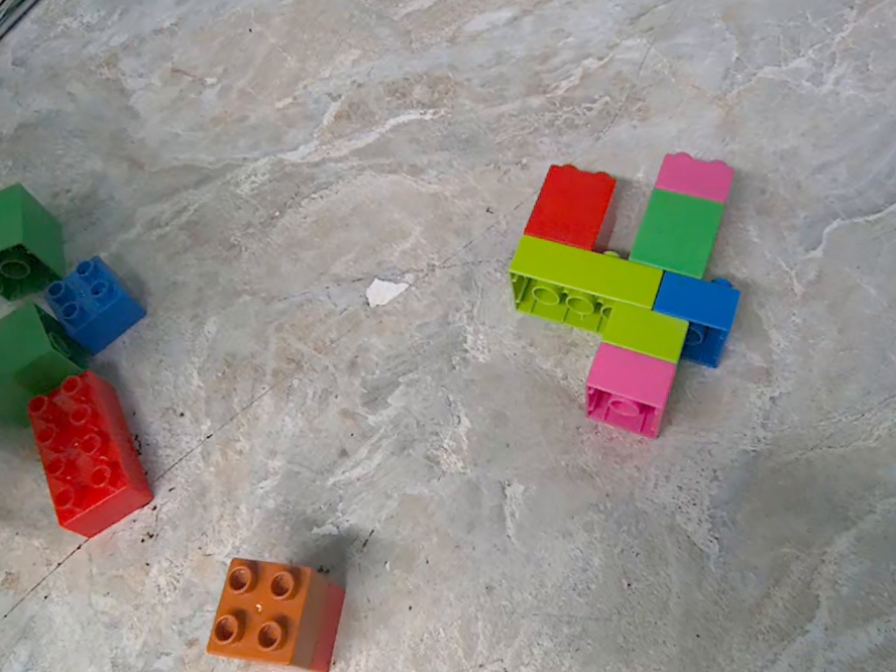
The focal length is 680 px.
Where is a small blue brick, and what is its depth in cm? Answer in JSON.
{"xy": [97, 304], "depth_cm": 33.0}
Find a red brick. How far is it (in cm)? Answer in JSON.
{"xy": [86, 451], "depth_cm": 29.4}
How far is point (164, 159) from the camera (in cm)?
38.6
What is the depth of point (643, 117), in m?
0.369
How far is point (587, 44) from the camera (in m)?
0.395
